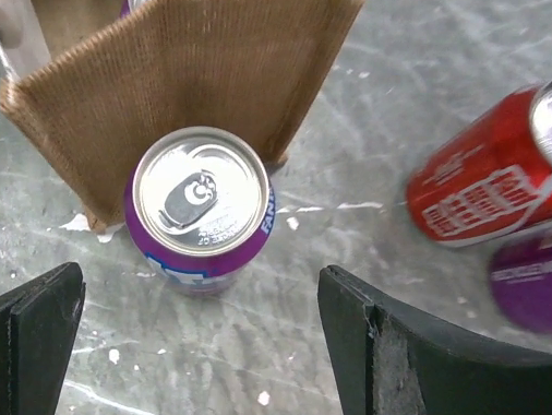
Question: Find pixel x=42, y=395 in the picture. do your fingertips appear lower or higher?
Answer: higher

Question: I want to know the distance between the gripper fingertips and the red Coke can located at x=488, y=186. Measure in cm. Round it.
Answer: 15 cm

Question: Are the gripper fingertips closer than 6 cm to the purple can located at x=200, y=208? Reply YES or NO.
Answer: YES

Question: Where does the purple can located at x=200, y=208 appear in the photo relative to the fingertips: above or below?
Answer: above

